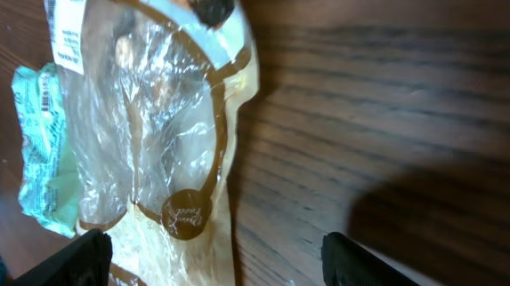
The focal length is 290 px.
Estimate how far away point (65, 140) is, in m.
0.192
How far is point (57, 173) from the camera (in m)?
0.193
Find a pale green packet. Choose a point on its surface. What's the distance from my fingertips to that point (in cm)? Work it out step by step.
Where the fingertips would meet: at (222, 245), depth ~ 9.5 cm
Pale green packet: at (50, 190), depth ~ 19.5 cm
Ahead = object depth - fingertip depth = 19.5 - 9.5 = 10.0 cm
Right of the fingertips ~ -11.7 cm
Down from the fingertips ~ 0.0 cm
Distance = sqrt(ahead**2 + right**2 + down**2) = sqrt(10.0**2 + (-11.7)**2 + 0.0**2) = 15.4 cm
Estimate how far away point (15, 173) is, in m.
0.356
